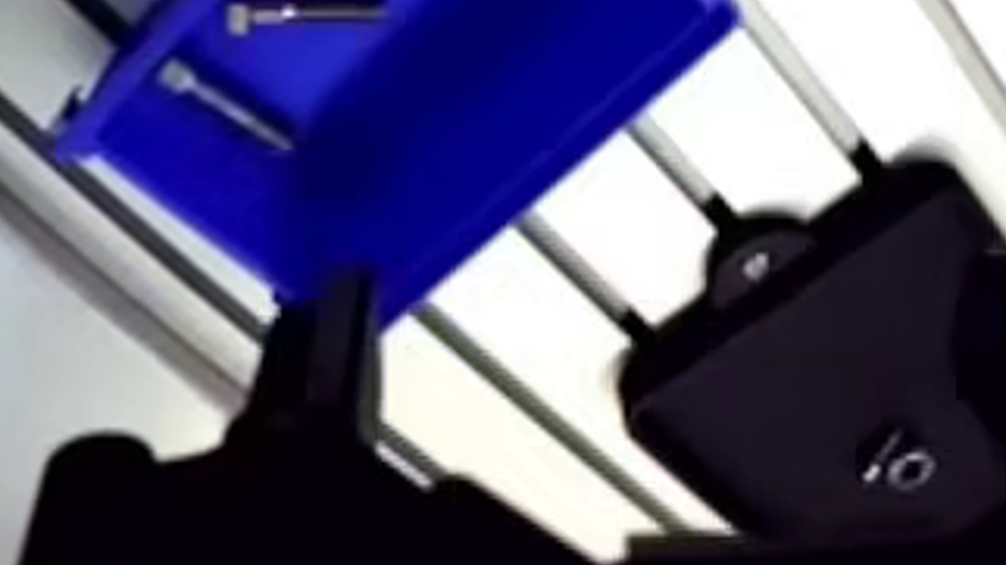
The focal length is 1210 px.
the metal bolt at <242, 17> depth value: 34.7 cm
